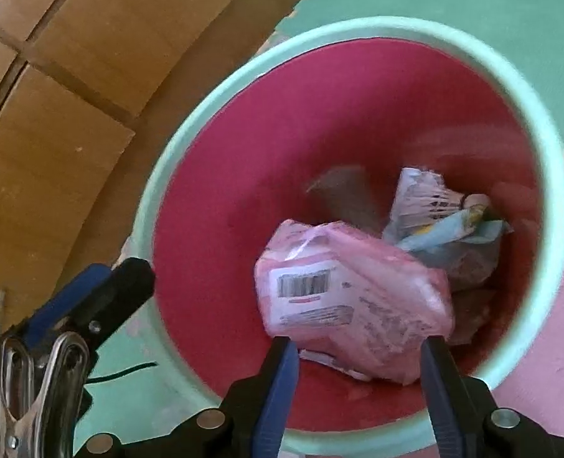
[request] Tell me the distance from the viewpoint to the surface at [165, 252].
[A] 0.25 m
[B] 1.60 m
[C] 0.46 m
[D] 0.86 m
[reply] A
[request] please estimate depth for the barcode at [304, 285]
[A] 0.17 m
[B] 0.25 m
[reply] B
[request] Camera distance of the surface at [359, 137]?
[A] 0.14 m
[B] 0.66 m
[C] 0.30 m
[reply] C
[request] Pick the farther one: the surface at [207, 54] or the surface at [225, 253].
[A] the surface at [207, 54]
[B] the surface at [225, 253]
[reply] A
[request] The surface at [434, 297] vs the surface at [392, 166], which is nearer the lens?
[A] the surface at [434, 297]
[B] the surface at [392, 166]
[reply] A
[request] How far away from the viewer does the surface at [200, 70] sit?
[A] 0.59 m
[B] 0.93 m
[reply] A
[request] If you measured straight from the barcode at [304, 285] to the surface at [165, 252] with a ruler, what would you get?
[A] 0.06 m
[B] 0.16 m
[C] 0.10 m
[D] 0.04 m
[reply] C
